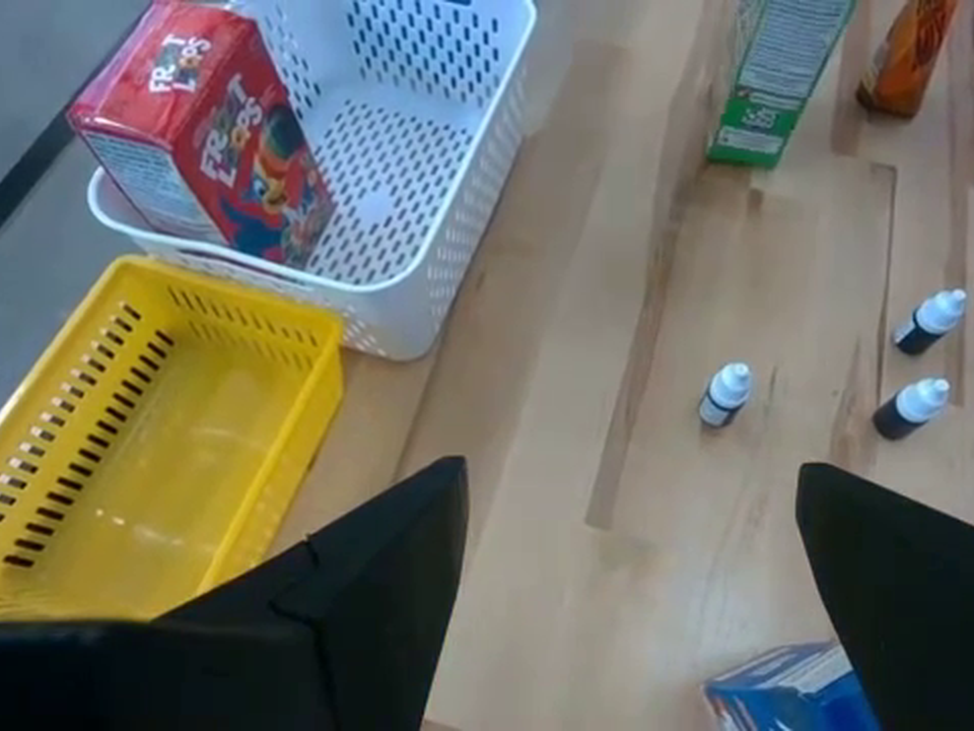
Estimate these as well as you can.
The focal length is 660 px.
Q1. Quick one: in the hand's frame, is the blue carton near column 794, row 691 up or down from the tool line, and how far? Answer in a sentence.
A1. The up/down offset of the blue carton near column 794, row 691 from the tool axis, in gripper coordinates, is 9.2 cm down.

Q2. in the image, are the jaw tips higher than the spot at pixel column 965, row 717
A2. Yes.

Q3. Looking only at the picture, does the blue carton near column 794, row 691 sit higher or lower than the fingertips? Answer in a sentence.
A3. In the picture, the blue carton near column 794, row 691 appears lower than the fingertips.

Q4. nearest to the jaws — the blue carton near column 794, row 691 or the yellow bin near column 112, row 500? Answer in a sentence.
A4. If you compare the blue carton and the yellow bin, the one nearest the gripper jaws is the blue carton.

